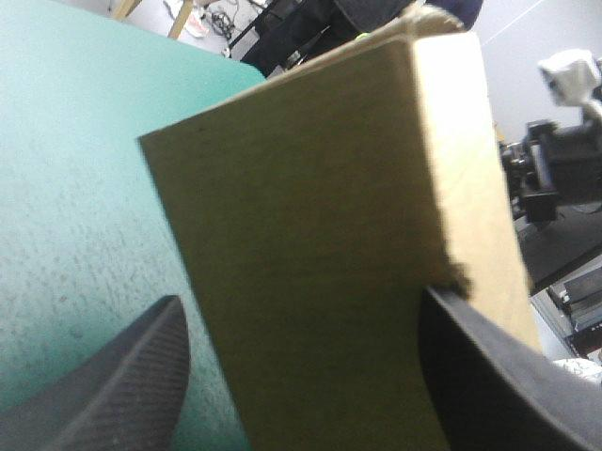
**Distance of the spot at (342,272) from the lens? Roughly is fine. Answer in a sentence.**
I'd estimate 129 mm.

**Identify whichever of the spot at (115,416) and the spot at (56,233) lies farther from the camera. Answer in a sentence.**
The spot at (56,233) lies farther out.

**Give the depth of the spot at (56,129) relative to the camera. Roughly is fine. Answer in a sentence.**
It's about 418 mm away.

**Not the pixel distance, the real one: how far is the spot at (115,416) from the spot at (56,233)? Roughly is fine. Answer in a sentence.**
My estimate is 314 mm.

